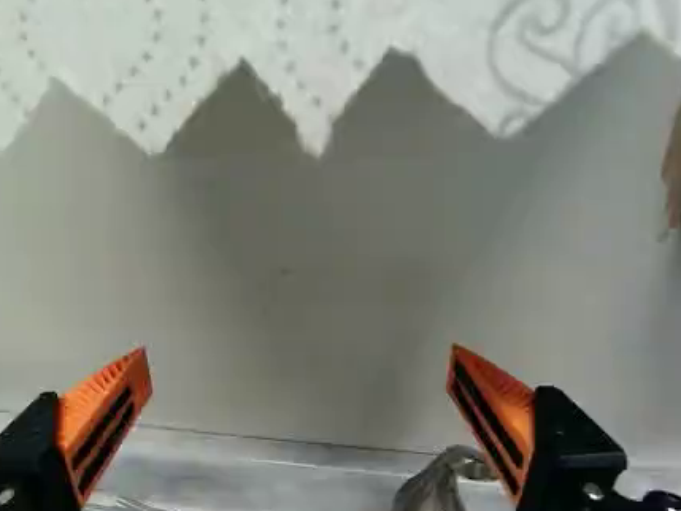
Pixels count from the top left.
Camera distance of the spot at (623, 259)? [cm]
Estimated at 26.4 centimetres.
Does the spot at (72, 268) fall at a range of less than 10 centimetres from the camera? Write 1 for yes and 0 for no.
0
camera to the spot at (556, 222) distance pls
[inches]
Maybe 10.0 inches.
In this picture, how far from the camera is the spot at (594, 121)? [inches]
It's roughly 8.9 inches from the lens.
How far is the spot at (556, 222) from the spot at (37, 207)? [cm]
That's roughly 37.0 centimetres.
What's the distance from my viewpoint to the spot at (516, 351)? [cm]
That's 30.7 centimetres.
